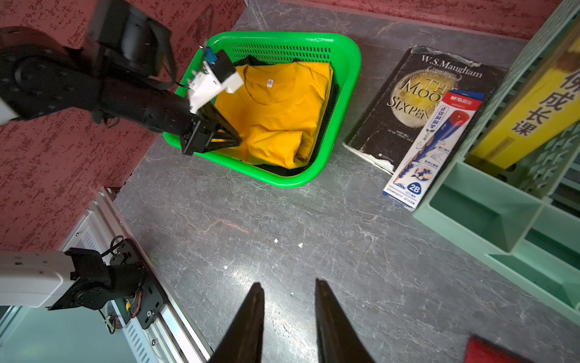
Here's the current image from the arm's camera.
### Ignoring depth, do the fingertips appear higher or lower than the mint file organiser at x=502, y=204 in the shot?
lower

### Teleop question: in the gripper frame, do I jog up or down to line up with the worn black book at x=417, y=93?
up

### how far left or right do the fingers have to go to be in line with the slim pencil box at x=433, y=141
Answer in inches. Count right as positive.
8.7

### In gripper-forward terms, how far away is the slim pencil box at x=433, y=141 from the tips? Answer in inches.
9.4

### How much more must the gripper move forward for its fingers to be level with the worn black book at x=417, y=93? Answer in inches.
12.6

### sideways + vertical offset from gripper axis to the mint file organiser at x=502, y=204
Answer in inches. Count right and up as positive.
[10.5, -2.0]

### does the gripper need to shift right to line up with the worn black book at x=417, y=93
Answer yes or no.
yes

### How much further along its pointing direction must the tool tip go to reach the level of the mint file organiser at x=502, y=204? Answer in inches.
5.9

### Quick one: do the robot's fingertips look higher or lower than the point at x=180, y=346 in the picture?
higher

